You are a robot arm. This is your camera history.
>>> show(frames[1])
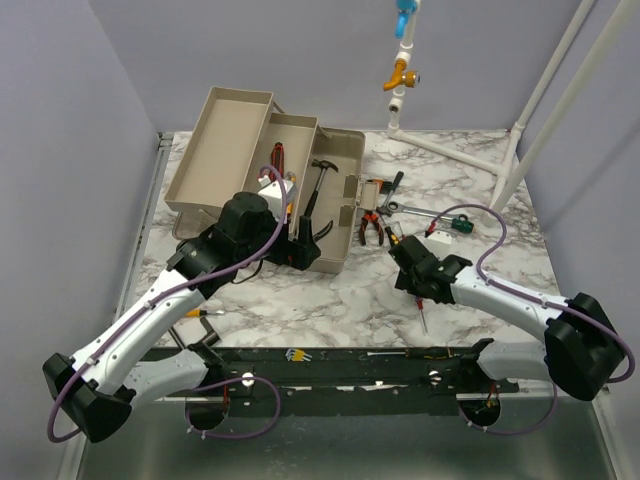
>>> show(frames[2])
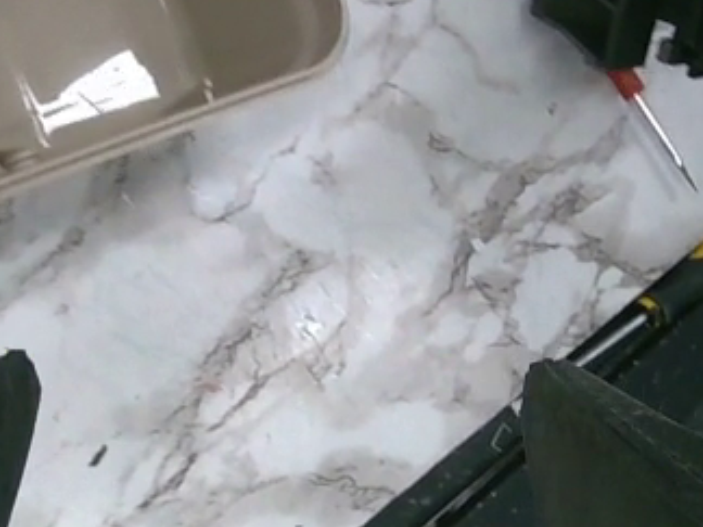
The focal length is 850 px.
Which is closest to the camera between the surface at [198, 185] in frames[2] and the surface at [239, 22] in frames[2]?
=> The surface at [239, 22] in frames[2]
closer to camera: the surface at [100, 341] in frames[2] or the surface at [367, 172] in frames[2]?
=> The surface at [100, 341] in frames[2]
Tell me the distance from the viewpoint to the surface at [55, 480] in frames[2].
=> ~32cm
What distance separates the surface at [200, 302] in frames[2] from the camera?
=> ~35cm
